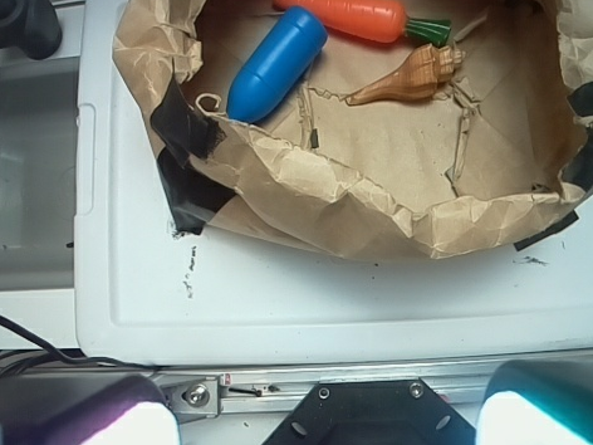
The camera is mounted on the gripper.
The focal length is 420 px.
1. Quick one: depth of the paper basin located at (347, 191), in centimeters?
18.4
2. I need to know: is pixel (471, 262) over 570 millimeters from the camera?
No.
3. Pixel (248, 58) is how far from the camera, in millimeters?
308
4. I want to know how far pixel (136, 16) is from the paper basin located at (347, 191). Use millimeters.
134
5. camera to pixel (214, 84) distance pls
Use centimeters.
30.6
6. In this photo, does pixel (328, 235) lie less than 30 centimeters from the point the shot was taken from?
Yes.
